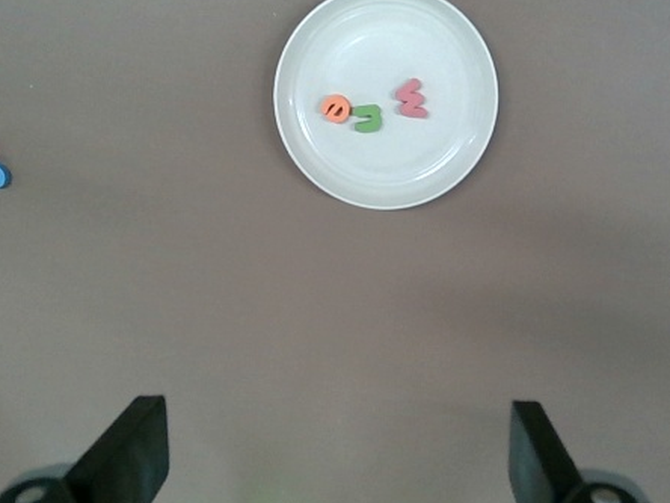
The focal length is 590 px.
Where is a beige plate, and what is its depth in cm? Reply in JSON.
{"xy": [453, 160], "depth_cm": 54.0}
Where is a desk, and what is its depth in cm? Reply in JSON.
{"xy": [652, 289], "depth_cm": 58.0}
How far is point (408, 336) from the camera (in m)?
0.60
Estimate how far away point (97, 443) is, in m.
0.12
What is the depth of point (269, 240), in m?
0.58
